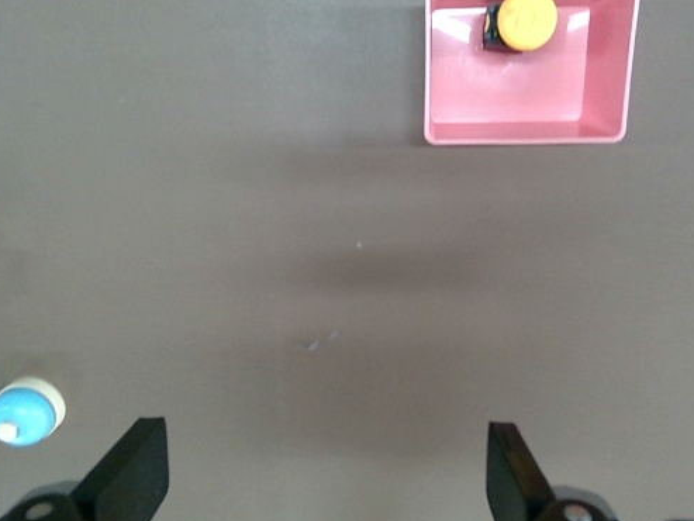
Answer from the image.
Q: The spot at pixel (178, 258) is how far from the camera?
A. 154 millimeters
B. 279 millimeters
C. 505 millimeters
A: C. 505 millimeters
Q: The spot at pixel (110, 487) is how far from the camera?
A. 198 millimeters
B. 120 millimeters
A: B. 120 millimeters
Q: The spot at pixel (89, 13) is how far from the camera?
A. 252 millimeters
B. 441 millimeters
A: B. 441 millimeters
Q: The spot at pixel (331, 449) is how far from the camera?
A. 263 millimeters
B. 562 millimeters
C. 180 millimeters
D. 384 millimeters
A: B. 562 millimeters
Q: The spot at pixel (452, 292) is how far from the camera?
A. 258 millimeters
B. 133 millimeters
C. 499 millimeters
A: C. 499 millimeters
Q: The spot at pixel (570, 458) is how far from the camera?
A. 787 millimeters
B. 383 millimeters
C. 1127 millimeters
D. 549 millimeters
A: D. 549 millimeters
